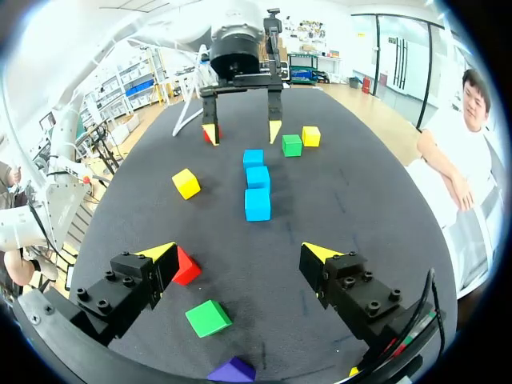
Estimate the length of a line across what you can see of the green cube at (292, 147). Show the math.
Real size ≈ 4.0 cm
Opposite edges: (291, 134), (293, 156)
Size in the image = √((293 − 291)² + (156 − 134)²) = 22 px
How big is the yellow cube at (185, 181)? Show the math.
Real size ≈ 4.3 cm
Opposite edges: (179, 172), (194, 195)
Size in the image = √((194 − 179)² + (195 − 172)²) = 27 px
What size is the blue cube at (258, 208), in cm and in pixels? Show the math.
Real size ≈ 4.1 cm
Opposite edges: (258, 188), (258, 221)
Size in the image = 221 − 188 = 33 px
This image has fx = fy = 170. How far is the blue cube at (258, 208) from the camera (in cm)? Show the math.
Depth = focal length × real size ÷ size in the image = 170 × 4.1 ÷ 33 = 21.1 cm
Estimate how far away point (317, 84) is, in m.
3.30
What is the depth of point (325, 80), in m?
3.38
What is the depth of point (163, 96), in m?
3.48
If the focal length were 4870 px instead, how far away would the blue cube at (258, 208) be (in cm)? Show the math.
Depth = focal length × real size ÷ size in the image = 4870 × 4.1 ÷ 33 = 605.1 cm
